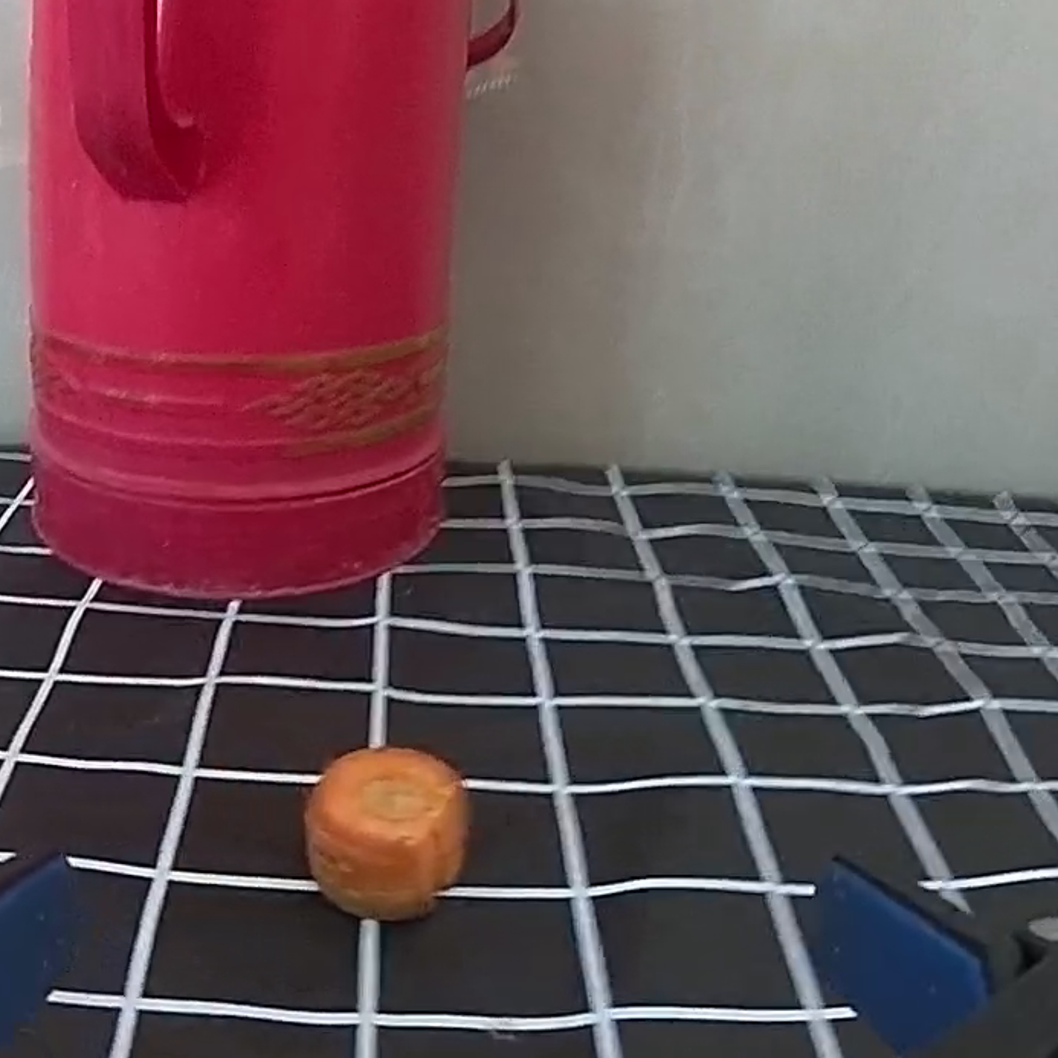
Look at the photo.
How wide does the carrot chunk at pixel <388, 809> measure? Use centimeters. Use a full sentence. The real-world width of the carrot chunk at pixel <388, 809> is close to 3.4 centimeters.
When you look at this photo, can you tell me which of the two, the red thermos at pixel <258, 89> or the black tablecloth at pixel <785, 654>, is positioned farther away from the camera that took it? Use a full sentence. Checking the red thermos at pixel <258, 89> against the black tablecloth at pixel <785, 654>, the farther from the camera turns out to be the black tablecloth.
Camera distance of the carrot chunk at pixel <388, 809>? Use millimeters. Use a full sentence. The camera sees the carrot chunk at pixel <388, 809> at a depth of 226 millimeters.
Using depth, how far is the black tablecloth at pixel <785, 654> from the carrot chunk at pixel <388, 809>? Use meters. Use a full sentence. In the real scene, the black tablecloth at pixel <785, 654> and the carrot chunk at pixel <388, 809> are separated by 0.161 meters, point to point.
